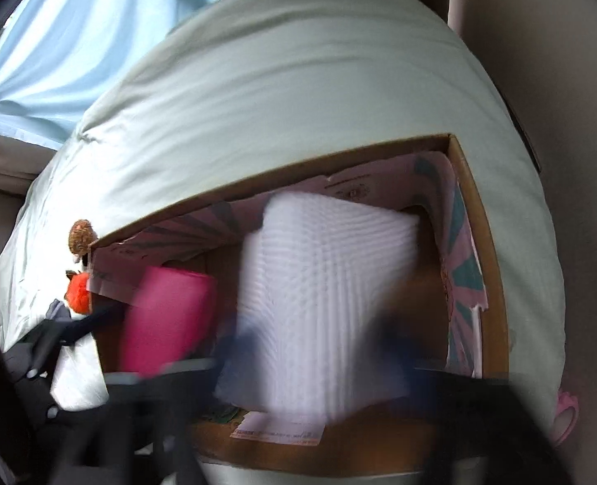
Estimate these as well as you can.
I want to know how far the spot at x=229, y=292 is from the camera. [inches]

9.1 inches

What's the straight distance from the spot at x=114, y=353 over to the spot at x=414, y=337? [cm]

28.2 centimetres

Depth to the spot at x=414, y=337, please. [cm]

16.8 centimetres

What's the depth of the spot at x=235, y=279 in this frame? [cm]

22.9 centimetres

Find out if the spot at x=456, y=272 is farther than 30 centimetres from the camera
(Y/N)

N

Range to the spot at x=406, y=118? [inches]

8.0 inches

